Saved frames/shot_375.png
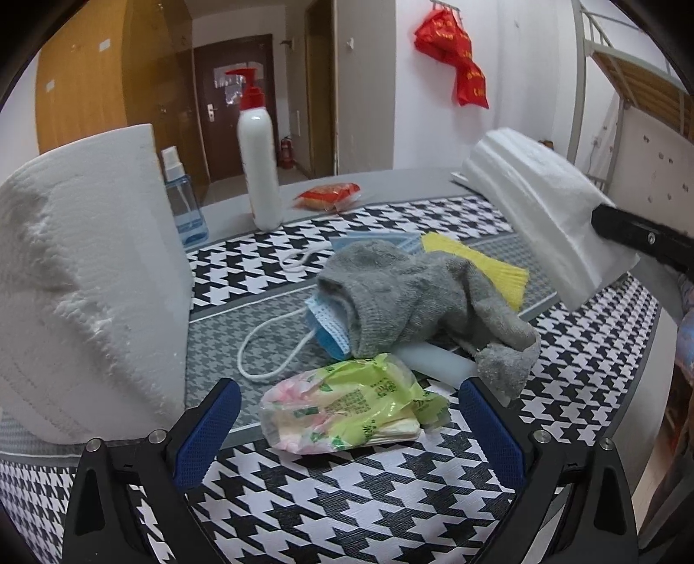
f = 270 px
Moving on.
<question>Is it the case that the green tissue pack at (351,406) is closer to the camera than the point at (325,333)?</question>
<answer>Yes.</answer>
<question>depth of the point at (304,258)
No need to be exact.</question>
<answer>Its depth is about 0.25 m.</answer>
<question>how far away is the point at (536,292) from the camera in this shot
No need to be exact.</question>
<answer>It's 0.22 m away.</answer>
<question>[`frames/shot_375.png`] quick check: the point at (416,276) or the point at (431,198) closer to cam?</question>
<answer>The point at (416,276) sits closer.</answer>
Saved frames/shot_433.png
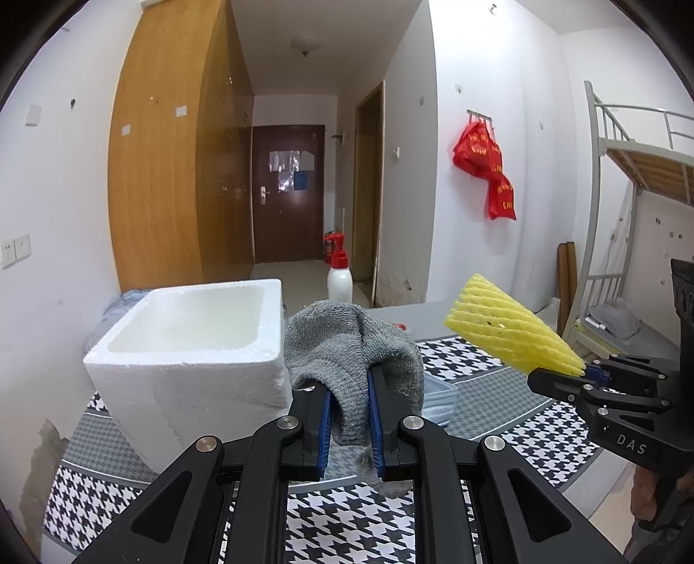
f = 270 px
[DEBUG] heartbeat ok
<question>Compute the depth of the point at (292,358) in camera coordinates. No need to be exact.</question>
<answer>About 0.11 m.</answer>
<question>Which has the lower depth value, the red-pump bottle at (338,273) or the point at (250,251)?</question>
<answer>Closer: the red-pump bottle at (338,273)</answer>
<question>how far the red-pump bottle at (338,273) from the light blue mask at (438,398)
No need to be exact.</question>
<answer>Around 0.23 m.</answer>
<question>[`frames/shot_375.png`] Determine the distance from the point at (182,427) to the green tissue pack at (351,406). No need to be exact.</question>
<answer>0.08 m or so.</answer>
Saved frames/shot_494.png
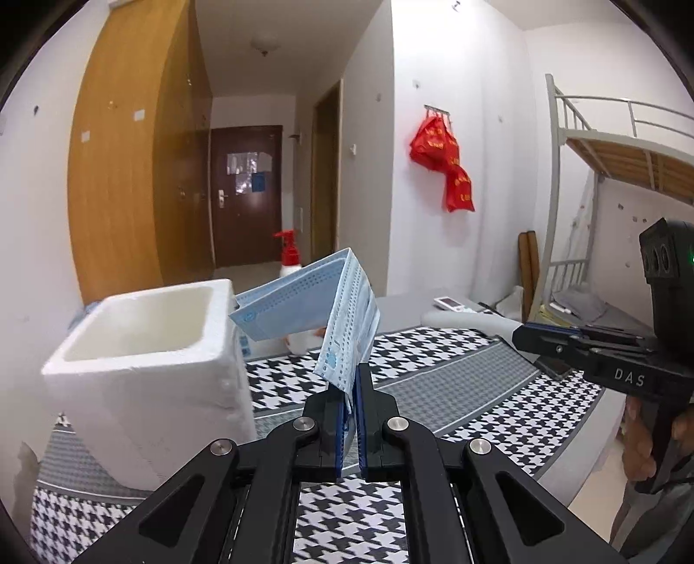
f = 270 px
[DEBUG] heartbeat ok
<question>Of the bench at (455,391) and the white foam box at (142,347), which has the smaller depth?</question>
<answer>That would be the white foam box.</answer>
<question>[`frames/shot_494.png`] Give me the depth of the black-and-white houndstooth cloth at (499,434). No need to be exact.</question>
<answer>I'd say 0.27 m.</answer>
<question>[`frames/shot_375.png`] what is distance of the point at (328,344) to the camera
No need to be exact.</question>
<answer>About 0.16 m.</answer>
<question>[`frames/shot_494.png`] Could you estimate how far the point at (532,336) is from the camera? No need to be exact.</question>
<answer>Maybe 0.16 m.</answer>
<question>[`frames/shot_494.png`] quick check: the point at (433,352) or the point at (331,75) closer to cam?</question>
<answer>Should be the point at (433,352).</answer>
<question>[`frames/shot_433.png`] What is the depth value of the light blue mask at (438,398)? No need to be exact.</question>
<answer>Roughly 0.30 m.</answer>
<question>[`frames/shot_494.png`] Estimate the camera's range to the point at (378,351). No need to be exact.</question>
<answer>Somewhere near 0.45 m.</answer>
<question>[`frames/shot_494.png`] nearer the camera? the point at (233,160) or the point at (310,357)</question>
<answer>The point at (310,357) is in front.</answer>
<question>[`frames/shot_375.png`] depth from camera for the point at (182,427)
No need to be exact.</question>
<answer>The camera is 0.07 m from the point at (182,427).</answer>
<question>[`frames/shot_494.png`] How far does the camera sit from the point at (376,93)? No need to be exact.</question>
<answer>1.29 m from the camera.</answer>
